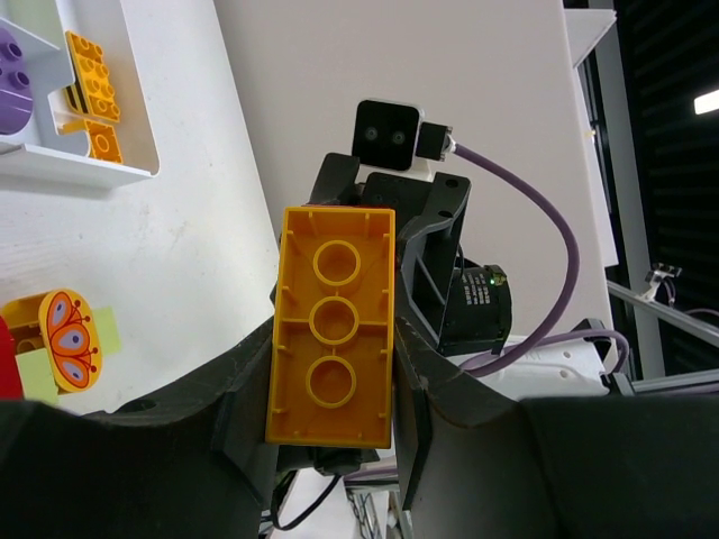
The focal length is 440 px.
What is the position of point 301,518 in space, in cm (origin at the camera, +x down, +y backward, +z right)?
(28.1, -50.5, -7.0)

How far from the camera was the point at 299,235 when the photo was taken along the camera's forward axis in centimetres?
13.6

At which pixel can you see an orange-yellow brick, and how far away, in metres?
(334, 271), 0.134 metres

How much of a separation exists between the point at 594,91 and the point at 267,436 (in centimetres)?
405.7

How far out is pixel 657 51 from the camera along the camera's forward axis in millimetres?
3182

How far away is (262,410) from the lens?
102 mm

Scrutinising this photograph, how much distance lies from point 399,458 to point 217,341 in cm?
42.1

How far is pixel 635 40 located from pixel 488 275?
4.015 metres

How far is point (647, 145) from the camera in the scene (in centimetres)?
342.8

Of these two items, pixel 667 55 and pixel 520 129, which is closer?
pixel 520 129

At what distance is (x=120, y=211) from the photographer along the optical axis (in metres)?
0.378

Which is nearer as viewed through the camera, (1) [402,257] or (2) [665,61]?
(1) [402,257]

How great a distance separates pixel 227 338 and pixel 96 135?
0.861 ft

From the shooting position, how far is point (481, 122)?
0.729 meters

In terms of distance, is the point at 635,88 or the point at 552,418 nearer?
the point at 552,418

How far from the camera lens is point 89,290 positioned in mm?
325

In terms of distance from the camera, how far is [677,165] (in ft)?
10.780

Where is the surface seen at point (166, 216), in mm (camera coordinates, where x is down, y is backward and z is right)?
(-61, -447, -199)
